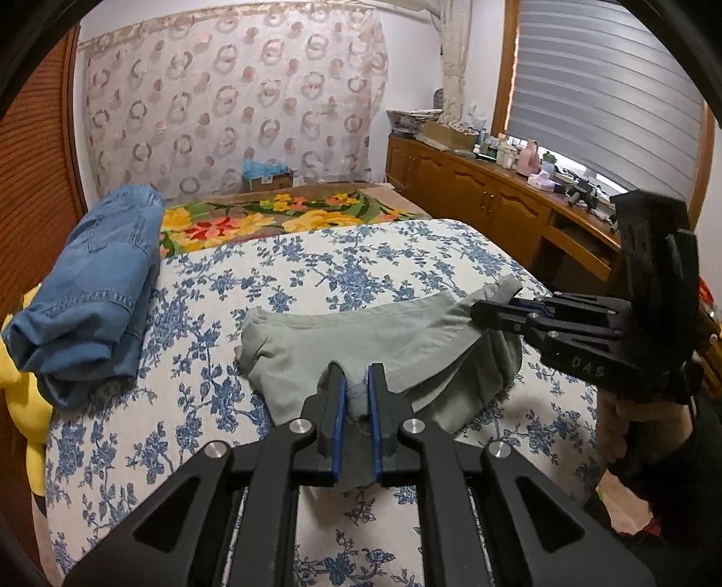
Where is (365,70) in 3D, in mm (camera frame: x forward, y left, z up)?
(1540, -45, 1705)

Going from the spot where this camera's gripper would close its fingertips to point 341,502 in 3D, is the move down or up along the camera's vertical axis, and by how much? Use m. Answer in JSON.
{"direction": "down", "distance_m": 0.101}

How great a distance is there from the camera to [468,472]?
0.062m

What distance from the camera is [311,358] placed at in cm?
20.8

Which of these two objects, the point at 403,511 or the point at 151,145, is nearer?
the point at 403,511

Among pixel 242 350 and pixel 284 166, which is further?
pixel 284 166

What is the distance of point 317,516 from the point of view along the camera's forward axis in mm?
140

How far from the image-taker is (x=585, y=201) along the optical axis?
0.976 meters

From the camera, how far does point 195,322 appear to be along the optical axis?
10.22 inches

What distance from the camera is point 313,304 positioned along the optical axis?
298mm

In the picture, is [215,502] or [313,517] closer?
[215,502]

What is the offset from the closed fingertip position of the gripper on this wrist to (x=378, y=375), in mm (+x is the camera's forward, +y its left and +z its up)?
(-21, -8, 4)

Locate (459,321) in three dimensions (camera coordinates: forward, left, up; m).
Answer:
(0.202, -0.077, -0.016)

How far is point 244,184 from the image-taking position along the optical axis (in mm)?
1714

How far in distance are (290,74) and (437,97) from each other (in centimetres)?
122.0

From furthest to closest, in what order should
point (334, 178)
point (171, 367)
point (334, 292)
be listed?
point (334, 178) > point (334, 292) > point (171, 367)

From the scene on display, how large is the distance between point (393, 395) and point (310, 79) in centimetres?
212.7

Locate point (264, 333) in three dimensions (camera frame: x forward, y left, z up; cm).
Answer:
(22.1, 7.9, -2.8)

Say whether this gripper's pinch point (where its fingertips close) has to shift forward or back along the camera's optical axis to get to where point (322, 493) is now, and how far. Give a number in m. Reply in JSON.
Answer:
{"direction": "forward", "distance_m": 0.023}

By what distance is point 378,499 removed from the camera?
0.503 feet

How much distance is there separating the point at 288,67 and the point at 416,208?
4.547 feet

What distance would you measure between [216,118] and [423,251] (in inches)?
72.75

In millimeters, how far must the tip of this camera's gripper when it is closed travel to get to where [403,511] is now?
114

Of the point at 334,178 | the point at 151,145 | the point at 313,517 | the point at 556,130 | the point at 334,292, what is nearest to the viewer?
the point at 313,517

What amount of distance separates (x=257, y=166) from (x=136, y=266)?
180.0 cm

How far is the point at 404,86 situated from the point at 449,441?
246.8 cm

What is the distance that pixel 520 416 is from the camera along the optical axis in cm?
20.6
